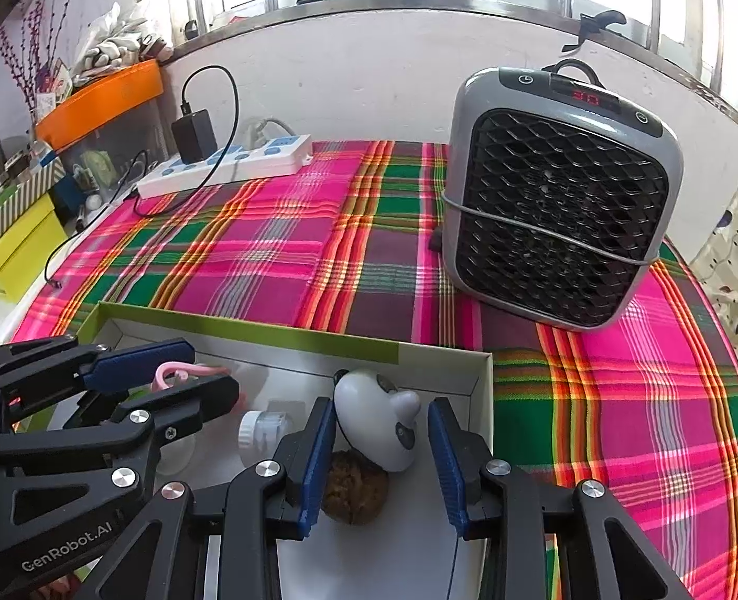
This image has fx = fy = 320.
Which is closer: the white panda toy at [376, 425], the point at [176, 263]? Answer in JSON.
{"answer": "white panda toy at [376, 425]"}
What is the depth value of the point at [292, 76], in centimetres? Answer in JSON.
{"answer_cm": 39.3}
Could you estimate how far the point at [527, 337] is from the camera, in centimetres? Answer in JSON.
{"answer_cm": 16.5}
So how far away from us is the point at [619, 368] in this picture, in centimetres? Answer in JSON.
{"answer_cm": 14.4}
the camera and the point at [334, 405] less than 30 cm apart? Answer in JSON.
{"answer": true}
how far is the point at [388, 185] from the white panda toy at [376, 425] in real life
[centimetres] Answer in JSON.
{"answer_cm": 24.7}
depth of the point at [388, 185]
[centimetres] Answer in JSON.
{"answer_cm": 30.0}
